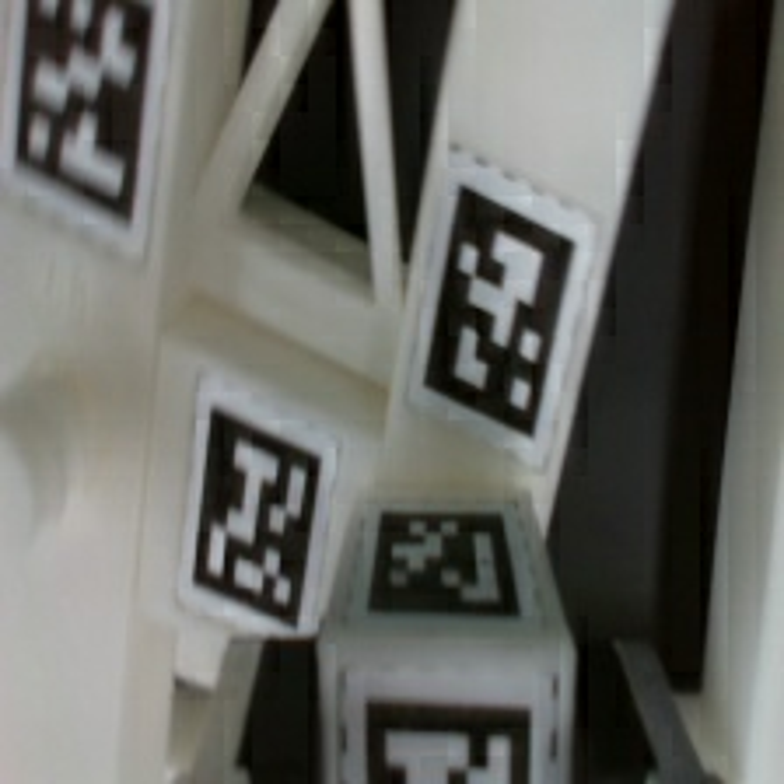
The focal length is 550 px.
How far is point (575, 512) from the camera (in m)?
0.20
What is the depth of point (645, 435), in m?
0.20
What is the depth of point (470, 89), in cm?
8.6
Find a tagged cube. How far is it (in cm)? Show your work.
Position in the image: (446, 656)
Edges: (320, 644), (572, 644)
Span in pixels = 572 - 320 = 252 px
Physical span ≈ 2.8 cm
Depth = focal length * physical span / span in pixels = 550 * 2.8 / 252 = 6.1 cm
